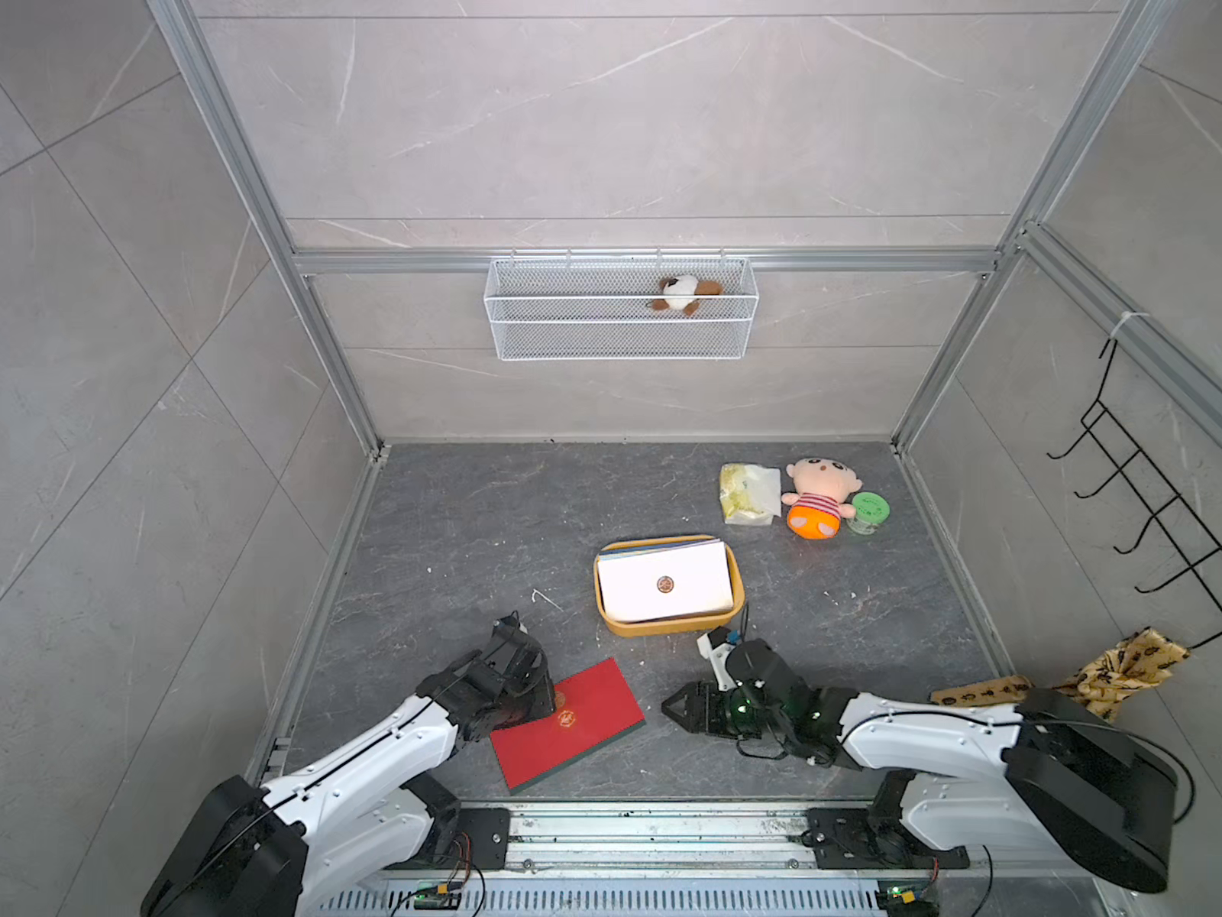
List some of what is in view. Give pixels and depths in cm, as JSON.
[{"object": "plush doll orange pink", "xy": [817, 507], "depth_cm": 104.3}, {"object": "green round lid container", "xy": [872, 510], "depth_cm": 104.9}]
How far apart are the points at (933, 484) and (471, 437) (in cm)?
101.9
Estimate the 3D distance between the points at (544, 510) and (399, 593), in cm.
30.8
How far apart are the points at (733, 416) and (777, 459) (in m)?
0.132
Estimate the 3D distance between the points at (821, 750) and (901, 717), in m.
0.103
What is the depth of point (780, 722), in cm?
65.6
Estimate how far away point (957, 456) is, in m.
1.099
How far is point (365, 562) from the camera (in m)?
1.041
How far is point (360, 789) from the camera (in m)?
0.480
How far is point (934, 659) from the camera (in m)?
0.916
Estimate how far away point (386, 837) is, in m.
0.572
